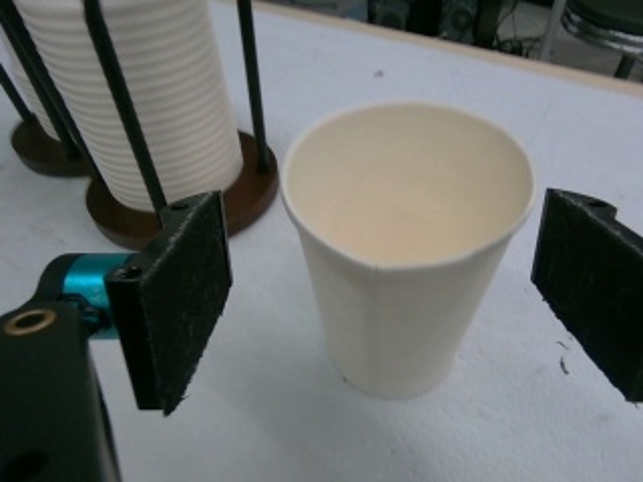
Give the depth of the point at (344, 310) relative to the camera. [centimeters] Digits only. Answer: 13.1
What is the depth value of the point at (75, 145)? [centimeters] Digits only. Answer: 27.2
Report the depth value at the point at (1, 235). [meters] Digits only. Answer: 0.245
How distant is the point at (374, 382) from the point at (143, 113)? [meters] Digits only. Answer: 0.150
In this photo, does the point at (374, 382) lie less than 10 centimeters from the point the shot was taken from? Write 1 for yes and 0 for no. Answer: 0
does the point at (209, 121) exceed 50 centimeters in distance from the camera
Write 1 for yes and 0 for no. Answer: 0
